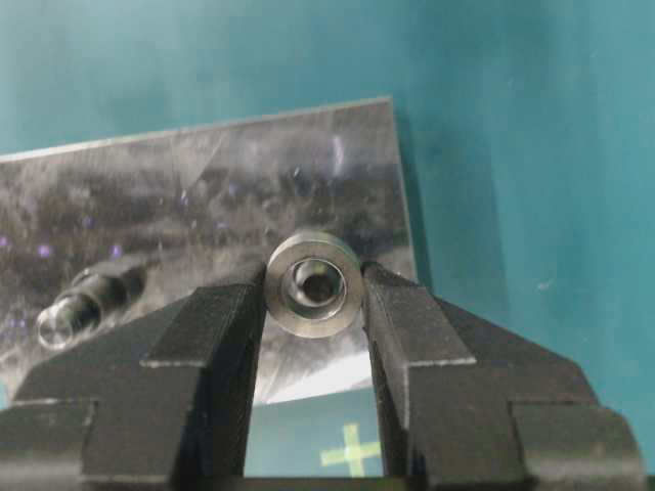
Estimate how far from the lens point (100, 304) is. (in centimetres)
19.4 centimetres.

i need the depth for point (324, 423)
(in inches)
10.5 inches.

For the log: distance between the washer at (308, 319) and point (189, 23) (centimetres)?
13.2 centimetres.

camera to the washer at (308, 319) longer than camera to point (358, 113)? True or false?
False.

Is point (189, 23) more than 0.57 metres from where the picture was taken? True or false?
False.

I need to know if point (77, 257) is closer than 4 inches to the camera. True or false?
False.

